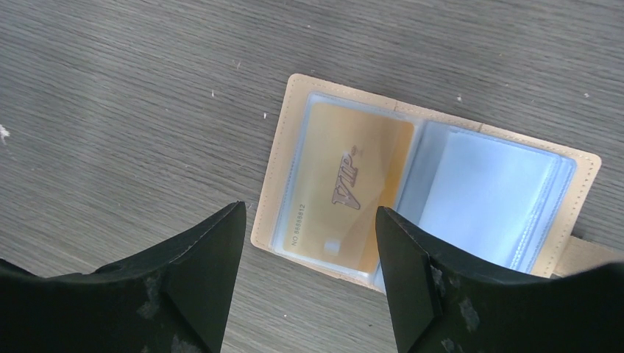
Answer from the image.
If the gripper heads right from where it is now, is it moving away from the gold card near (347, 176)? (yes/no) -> No
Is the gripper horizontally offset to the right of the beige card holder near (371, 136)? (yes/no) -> No
